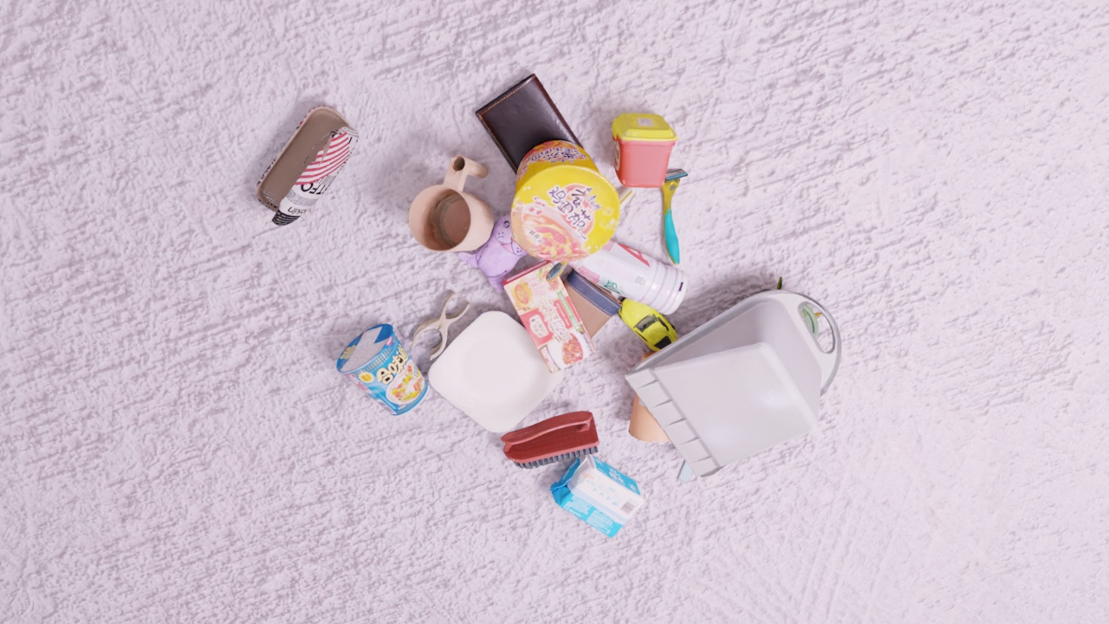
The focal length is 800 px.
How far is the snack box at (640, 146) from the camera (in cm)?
103.5
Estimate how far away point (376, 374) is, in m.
1.09
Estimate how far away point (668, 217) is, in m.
1.09
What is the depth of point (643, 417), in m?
1.15
